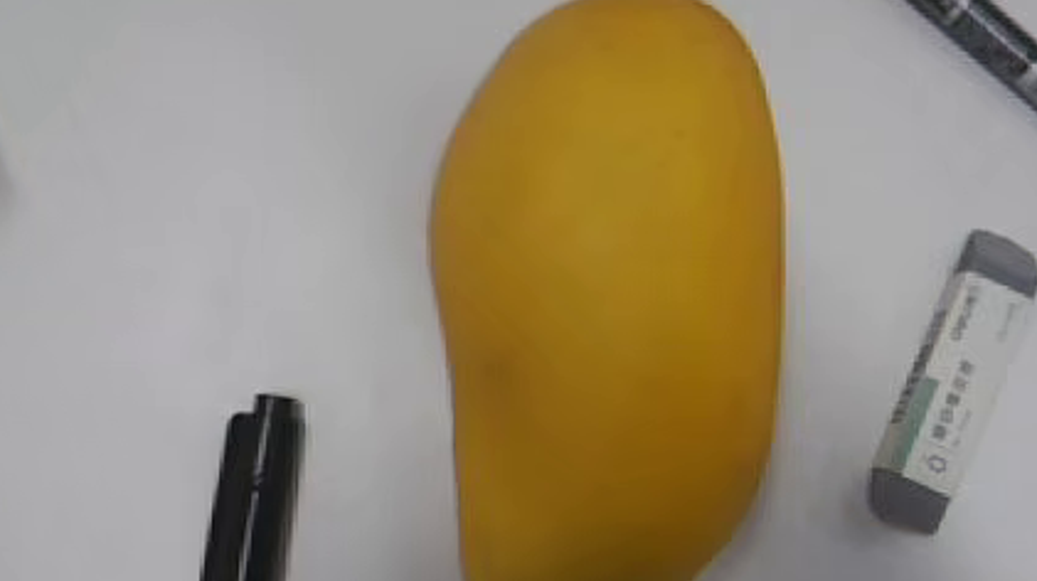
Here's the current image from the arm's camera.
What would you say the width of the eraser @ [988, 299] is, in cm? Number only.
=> 1.7
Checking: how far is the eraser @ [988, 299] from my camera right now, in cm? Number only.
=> 24.5
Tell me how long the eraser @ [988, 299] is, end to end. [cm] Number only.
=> 6.3
